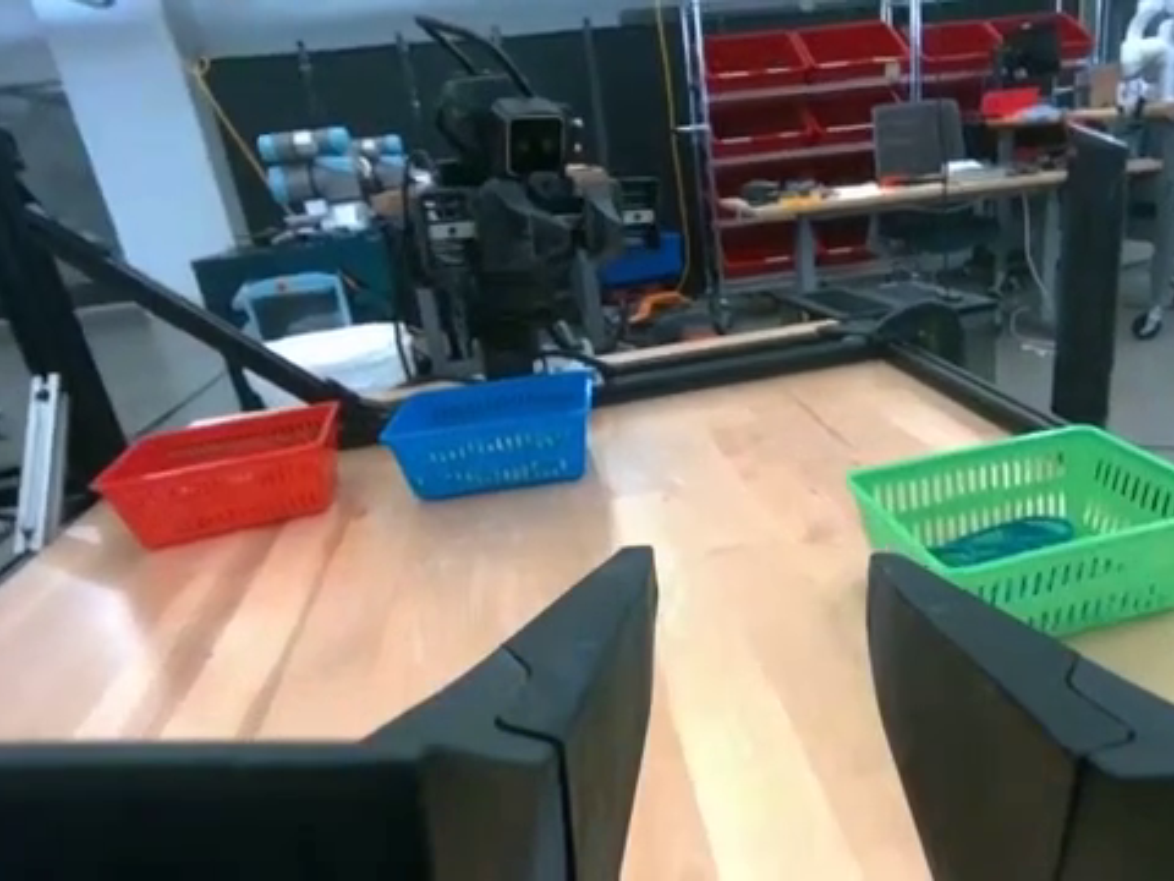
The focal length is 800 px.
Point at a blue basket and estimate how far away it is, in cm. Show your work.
Position in the image: (490, 436)
Endpoints: (391, 451), (585, 422)
Apparent size = √((585 − 391)² + (451 − 422)²) = 196 px
Physical size ≈ 13.9 cm
Distance = focal length × physical size / apparent size = 800 × 13.9 / 196 = 56.7 cm
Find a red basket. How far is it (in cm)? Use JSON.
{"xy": [204, 480], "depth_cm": 55.3}
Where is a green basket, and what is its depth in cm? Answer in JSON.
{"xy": [1050, 576], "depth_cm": 33.7}
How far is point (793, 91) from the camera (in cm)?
383.2
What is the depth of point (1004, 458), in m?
0.44
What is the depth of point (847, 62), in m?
3.91
